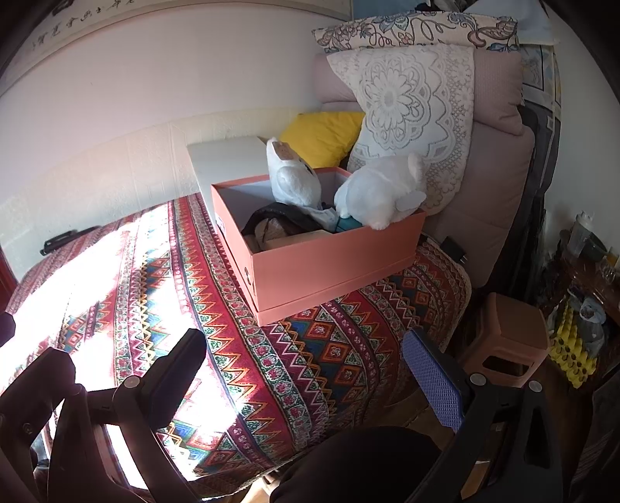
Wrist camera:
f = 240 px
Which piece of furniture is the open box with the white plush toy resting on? A bed with a patterned cover
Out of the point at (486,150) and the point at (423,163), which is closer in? The point at (423,163).
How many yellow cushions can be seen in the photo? There is one yellow cushion.
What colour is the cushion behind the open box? Yellow
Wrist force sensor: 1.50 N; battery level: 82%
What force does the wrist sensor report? 1.50 N
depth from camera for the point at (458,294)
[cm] About 36.2 centimeters.
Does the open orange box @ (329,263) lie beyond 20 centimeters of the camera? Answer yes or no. Yes.
